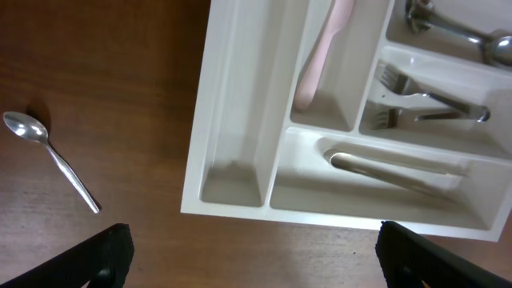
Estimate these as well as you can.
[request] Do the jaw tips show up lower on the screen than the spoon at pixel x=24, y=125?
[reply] Yes.
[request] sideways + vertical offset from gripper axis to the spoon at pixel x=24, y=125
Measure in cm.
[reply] Aligning the claw with the spoon at pixel x=24, y=125 in gripper coordinates takes 23.8 cm left and 2.6 cm down.
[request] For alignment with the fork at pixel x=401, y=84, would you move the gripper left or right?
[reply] For alignment with the fork at pixel x=401, y=84, the direction of travel is right.
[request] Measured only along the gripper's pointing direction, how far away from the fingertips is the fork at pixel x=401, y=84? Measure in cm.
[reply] The approach depth from the fingertips to the fork at pixel x=401, y=84 is about 25.8 cm.
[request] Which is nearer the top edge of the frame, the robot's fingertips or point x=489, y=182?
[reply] Point x=489, y=182 is closer to the top edge than the robot's fingertips.
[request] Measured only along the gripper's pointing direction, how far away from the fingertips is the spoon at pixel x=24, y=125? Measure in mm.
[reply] The spoon at pixel x=24, y=125 lies ahead of the gripper tips, along the gripper axis, by 174 mm.
